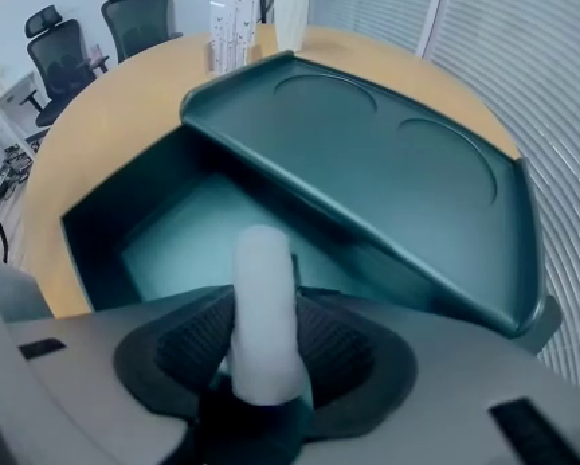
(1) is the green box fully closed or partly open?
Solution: it's partly open, with the lid sitting askew on top.
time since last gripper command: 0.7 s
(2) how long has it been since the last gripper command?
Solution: 0.7 s
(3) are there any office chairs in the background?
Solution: yes, there are
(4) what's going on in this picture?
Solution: a gripper holds a whitish cylindrical object over a dark green box with its lid partly off, on a round wooden table in an office-like room.
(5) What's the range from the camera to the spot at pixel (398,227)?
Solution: 4 inches, roughly.
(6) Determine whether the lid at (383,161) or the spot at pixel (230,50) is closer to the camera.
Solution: The lid at (383,161) is closer.
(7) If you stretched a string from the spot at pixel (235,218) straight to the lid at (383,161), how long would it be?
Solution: Looks like 4 inches.
